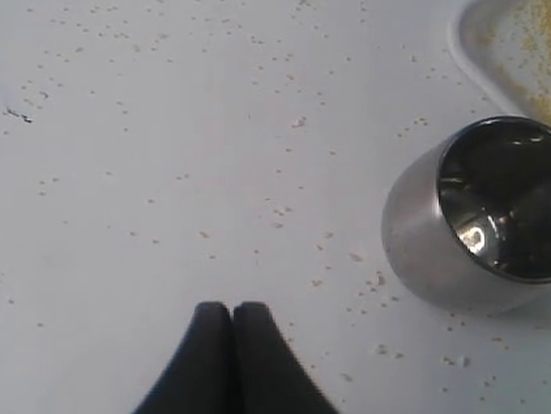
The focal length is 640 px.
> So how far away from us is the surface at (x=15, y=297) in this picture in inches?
Roughly 11.5 inches.
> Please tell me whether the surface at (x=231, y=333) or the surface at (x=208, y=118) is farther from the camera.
My answer is the surface at (x=208, y=118).
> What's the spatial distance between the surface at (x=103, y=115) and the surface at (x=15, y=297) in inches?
Straight line: 4.0 inches.
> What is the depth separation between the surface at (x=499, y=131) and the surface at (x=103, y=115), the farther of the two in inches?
Around 2.1 inches, I think.
